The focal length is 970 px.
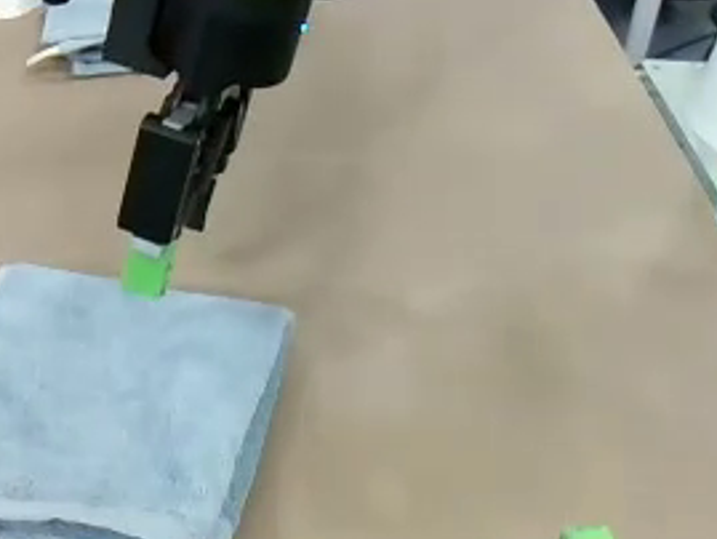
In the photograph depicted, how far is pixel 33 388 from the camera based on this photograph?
510 mm

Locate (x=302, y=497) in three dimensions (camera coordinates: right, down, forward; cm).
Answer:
(-2.7, 11.5, 47.9)

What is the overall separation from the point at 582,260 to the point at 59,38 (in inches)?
17.55

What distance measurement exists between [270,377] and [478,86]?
0.341m

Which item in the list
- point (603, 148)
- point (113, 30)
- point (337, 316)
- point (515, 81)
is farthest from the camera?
point (515, 81)

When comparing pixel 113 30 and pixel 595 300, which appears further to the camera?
pixel 595 300

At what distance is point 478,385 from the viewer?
1.769ft

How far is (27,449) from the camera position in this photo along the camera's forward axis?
482mm

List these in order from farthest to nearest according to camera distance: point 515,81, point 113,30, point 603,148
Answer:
point 515,81 > point 603,148 > point 113,30

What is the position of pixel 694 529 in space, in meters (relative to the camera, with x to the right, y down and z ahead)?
(0.179, 0.135, 0.479)

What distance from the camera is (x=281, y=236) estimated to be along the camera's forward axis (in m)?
0.616

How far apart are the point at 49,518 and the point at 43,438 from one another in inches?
2.12

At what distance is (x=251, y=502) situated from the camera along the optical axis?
0.475m

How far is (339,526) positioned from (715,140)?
2.147 ft

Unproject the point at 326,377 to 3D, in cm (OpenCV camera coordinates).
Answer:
(-1.7, 6.0, 53.5)

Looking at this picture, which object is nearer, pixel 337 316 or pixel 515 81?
pixel 337 316

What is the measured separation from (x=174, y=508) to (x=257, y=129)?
31.8cm

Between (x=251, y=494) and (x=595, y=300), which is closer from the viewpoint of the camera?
(x=251, y=494)

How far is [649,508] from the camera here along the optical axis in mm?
486

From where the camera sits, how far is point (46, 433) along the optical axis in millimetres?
490

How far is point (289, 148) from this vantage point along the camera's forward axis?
68.1 cm

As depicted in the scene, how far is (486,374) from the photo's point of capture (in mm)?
546

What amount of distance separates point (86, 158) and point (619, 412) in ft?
1.298
